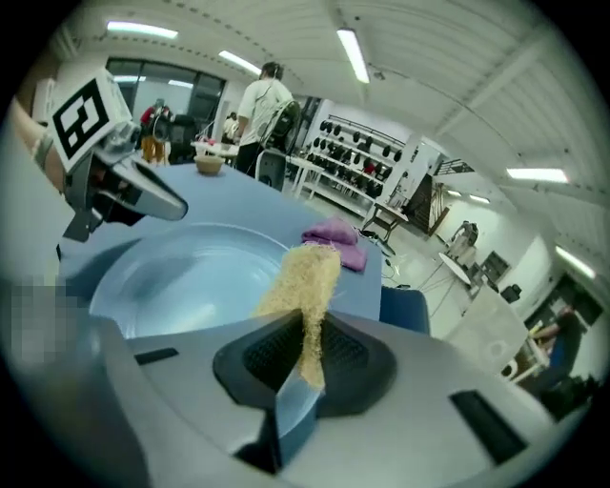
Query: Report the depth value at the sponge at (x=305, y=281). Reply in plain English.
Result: 12.0 cm.
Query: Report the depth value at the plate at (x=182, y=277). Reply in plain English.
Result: 14.2 cm.
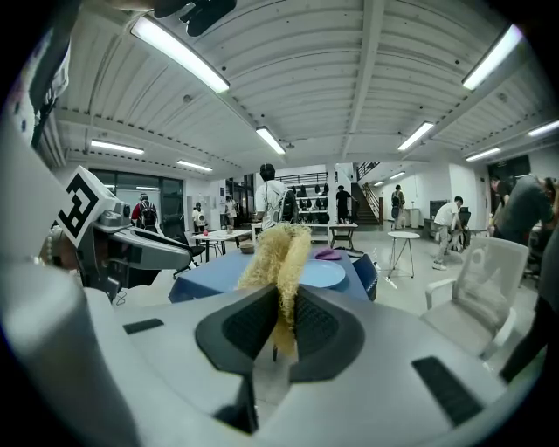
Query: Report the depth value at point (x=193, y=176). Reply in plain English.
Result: 448.1 cm.
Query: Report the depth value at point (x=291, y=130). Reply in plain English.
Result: 252.7 cm.
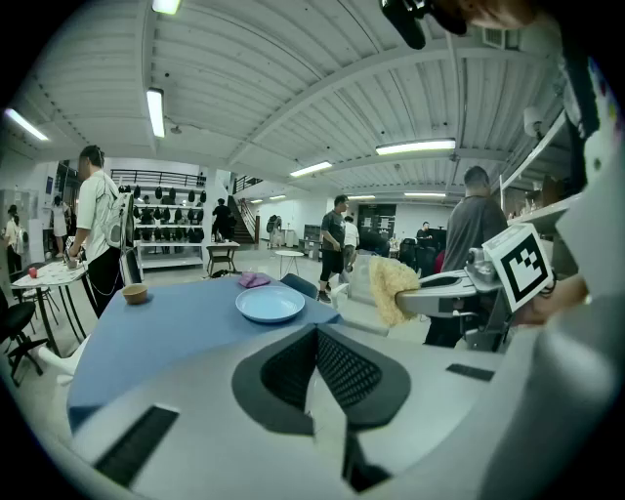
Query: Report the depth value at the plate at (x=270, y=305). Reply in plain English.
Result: 53.3 cm.
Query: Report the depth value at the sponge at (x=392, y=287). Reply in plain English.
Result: 18.0 cm.
